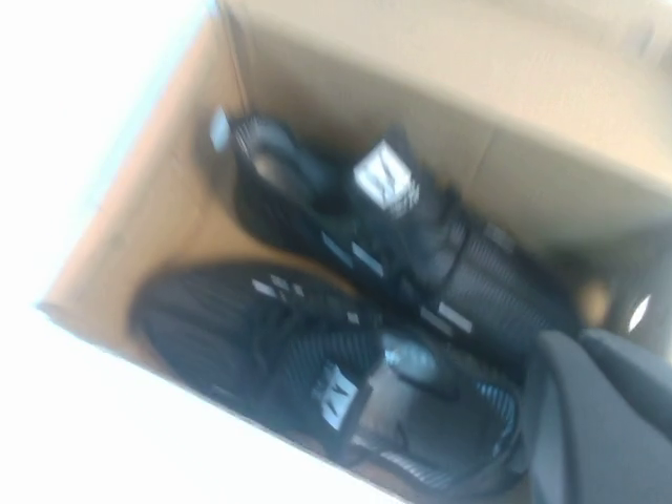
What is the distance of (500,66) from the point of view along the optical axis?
1.196 ft

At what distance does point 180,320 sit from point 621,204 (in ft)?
0.891

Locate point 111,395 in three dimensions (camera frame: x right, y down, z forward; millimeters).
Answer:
(-152, 96, 450)

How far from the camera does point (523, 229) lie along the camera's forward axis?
16.31 inches

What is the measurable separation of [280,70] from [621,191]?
0.209m

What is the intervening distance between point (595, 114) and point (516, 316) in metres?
0.122

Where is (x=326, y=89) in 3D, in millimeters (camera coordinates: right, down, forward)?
(-1, -103, 383)

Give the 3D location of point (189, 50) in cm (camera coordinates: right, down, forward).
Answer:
(-7.9, -12.0, 36.6)

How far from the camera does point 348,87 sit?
37.6cm

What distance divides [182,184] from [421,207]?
154mm

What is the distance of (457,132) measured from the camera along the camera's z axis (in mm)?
368

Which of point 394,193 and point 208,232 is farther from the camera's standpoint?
point 208,232

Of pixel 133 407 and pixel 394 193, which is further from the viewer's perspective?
pixel 133 407

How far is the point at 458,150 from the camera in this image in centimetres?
37.8

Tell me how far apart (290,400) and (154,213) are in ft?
0.461

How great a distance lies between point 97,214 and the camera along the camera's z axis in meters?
0.342

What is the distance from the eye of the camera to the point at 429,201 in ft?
1.227

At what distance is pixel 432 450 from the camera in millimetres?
333

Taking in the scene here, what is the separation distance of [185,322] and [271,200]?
9.5 centimetres

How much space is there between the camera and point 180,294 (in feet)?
1.327
